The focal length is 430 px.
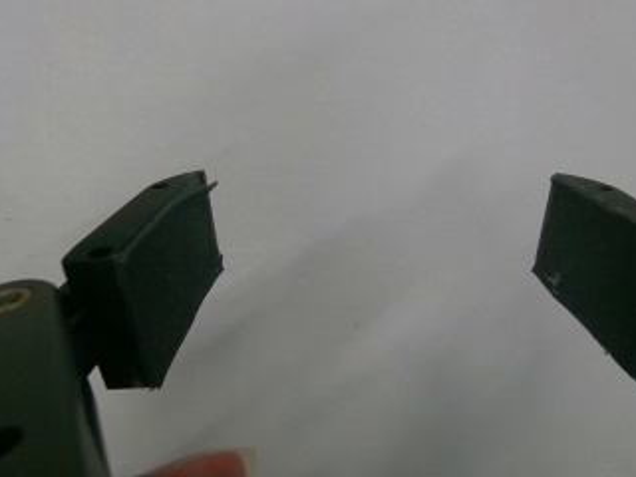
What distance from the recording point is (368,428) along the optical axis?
0.404 ft

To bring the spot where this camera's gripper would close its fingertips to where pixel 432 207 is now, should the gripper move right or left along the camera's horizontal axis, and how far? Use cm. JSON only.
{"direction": "right", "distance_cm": 2.5}

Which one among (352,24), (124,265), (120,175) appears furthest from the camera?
(352,24)

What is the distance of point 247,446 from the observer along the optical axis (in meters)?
0.121

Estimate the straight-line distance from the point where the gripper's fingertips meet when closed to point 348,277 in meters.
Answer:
0.034

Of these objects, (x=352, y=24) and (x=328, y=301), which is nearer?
(x=328, y=301)

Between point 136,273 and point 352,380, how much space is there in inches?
2.96

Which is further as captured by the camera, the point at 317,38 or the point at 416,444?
the point at 317,38

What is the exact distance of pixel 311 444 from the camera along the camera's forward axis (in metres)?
0.121

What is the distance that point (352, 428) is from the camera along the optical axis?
0.123 m

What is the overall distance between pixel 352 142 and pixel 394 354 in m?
0.073

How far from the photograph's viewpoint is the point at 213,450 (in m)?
0.120

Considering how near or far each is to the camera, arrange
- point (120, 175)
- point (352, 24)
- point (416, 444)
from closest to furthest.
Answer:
1. point (416, 444)
2. point (120, 175)
3. point (352, 24)

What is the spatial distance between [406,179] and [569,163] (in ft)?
0.204

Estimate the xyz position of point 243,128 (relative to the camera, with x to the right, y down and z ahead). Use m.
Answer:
(-0.025, -0.038, 0.150)

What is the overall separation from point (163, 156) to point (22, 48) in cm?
6.4

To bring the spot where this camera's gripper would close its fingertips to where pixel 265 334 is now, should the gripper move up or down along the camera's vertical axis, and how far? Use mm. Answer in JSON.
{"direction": "down", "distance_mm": 33}

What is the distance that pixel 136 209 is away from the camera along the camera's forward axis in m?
0.086

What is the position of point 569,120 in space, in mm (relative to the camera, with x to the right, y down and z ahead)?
(95, -45, 155)

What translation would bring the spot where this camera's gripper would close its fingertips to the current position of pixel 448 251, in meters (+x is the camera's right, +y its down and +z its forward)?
(0.029, 0.009, 0.033)

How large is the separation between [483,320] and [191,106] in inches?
4.76

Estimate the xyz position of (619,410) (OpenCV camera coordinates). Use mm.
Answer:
(94, 54, 127)

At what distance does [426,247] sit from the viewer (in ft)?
0.459

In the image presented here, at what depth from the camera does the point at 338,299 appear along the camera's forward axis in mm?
134

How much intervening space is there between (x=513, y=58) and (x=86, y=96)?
0.156 m

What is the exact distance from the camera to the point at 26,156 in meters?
0.144
